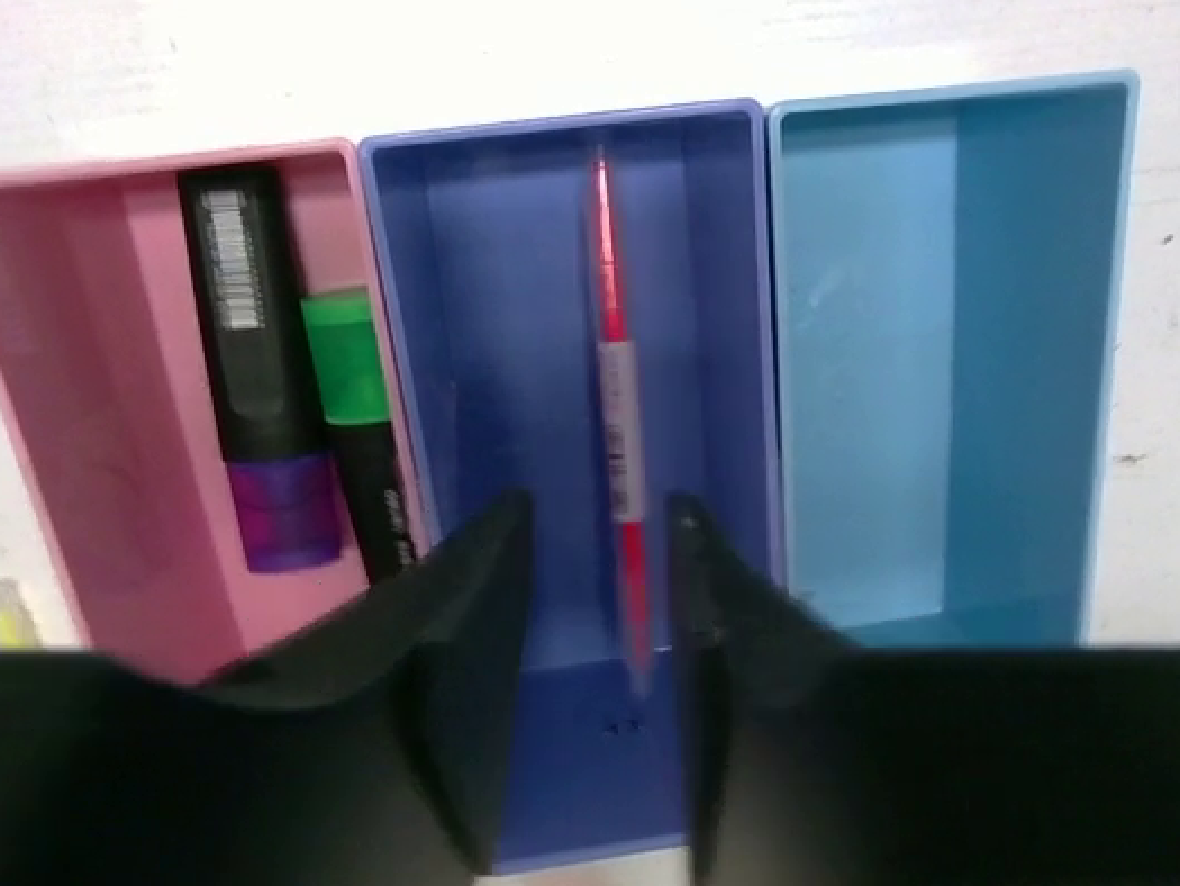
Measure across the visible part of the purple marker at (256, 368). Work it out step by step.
Real span ~ 2.4 cm
Edges: (211, 376), (308, 359)
Span in the image = sqrt((308 - 211)**2 + (376 - 359)**2) = 98 px
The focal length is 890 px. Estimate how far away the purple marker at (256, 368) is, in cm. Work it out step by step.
Distance = focal length * real span / span in the image = 890 * 2.4 / 98 = 21.8 cm
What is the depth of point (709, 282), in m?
0.22
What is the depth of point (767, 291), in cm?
17.6
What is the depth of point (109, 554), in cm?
19.3
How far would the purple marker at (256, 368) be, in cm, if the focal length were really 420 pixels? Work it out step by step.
Distance = focal length * real span / span in the image = 420 * 2.4 / 98 = 10.3 cm
